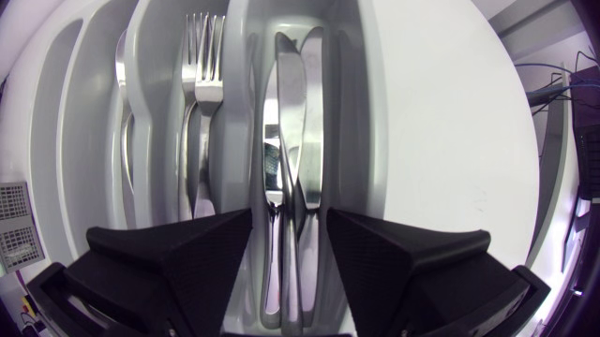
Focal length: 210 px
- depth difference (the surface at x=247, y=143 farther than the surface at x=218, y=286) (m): 0.036
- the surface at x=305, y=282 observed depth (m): 0.124
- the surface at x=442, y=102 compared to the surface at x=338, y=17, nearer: surface at x=338, y=17
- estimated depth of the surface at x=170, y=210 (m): 0.126
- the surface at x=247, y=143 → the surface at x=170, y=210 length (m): 0.075
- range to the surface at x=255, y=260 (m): 0.125
